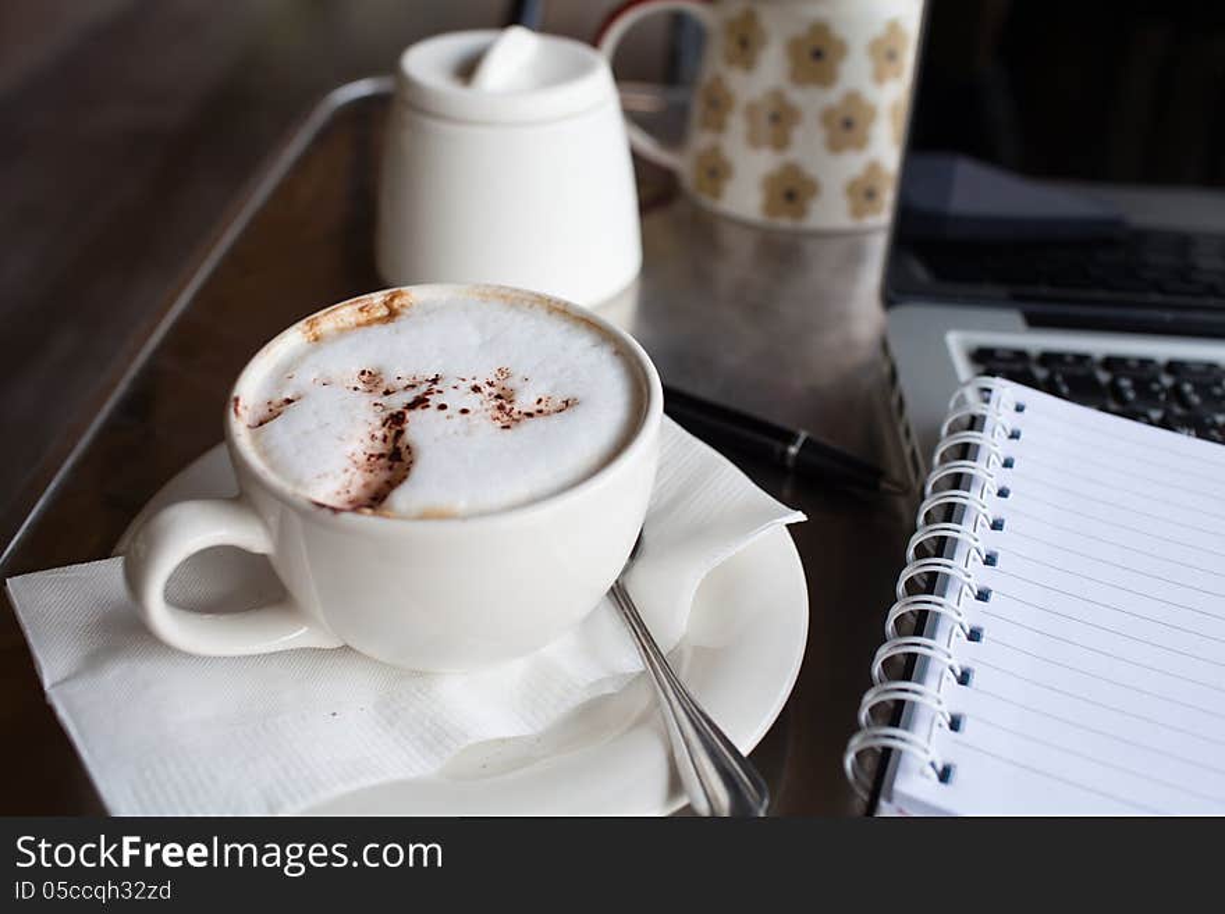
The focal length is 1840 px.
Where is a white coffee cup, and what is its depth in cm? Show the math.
Position in the image: (404, 558)
Edges: (132, 591), (642, 516)
Size in the image = √((642 − 132)² + (591 − 516)²) = 515 px
Actual size ≈ 11.6 cm
Distance from the camera = focal length × actual size / size in the image = 1840 × 11.6 / 515 = 41.4 cm
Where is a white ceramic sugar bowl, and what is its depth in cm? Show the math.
Position in the image: (507, 169)
Edges: (423, 41), (599, 302)
Size in the image = √((599 − 423)² + (302 − 41)²) = 315 px
Actual size ≈ 10.1 cm
Distance from the camera = focal length × actual size / size in the image = 1840 × 10.1 / 315 = 59.0 cm
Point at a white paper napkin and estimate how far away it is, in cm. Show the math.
Position in the image: (348, 694)
Edges: (70, 733), (799, 516)
Size in the image = √((799 − 70)² + (733 − 516)²) = 761 px
Actual size ≈ 17.8 cm
Distance from the camera = focal length × actual size / size in the image = 1840 × 17.8 / 761 = 43.0 cm
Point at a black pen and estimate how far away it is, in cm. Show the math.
Position in the image: (776, 444)
Edges: (664, 402), (906, 491)
Size in the image = √((906 − 664)² + (491 − 402)²) = 258 px
Actual size ≈ 7.6 cm
Distance from the camera = focal length × actual size / size in the image = 1840 × 7.6 / 258 = 54.2 cm
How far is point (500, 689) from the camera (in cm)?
43.8
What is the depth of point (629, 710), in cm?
43.1
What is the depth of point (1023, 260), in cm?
62.8
